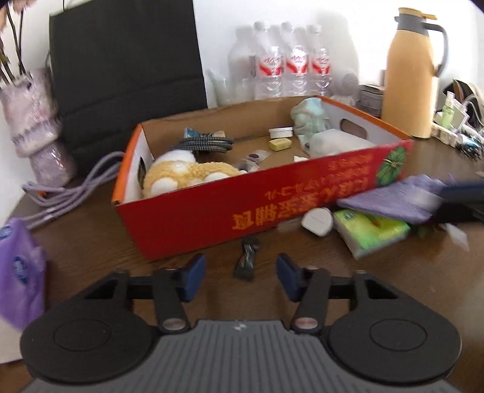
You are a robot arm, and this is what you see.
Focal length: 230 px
**Question:** If the white plug rolls and bumps the cream plush toy, does the cream plush toy get pushed left or right as the camera sees it?
**Answer:** left

**Question:** If a visual-servo error is the white plug's pixel position minus the cream plush toy's, does the x part of that error point right or left?
**Answer:** right

**Question:** If the image were cropped to keep only x < width / 2, would the green tissue pack be cut out?
**Answer:** yes

